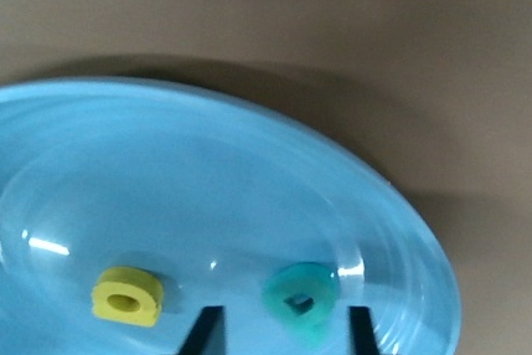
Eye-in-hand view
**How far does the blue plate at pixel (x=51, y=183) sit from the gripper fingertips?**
9.2 centimetres

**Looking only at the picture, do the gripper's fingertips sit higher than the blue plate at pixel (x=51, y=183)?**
no

